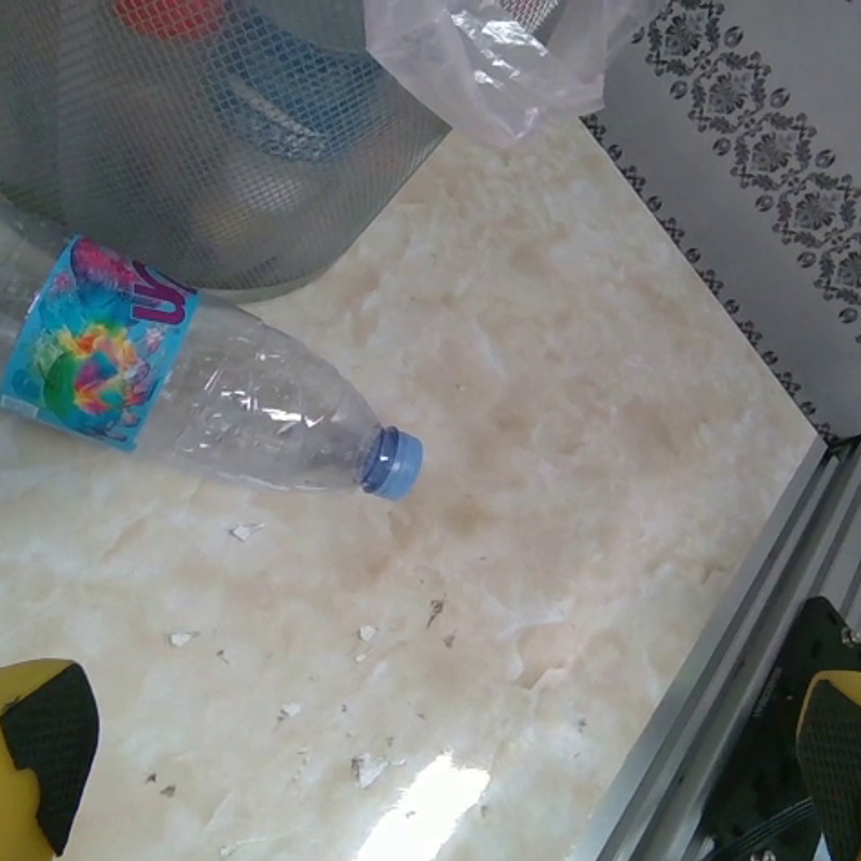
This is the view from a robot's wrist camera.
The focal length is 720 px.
> If a hook dragged the bin at pixel column 145, row 165 horizontally until it lined up with the picture's centre, would it move right or left?
right
> To bring the bin at pixel column 145, row 165 to the middle of the view, should the viewport pan left or right?
left
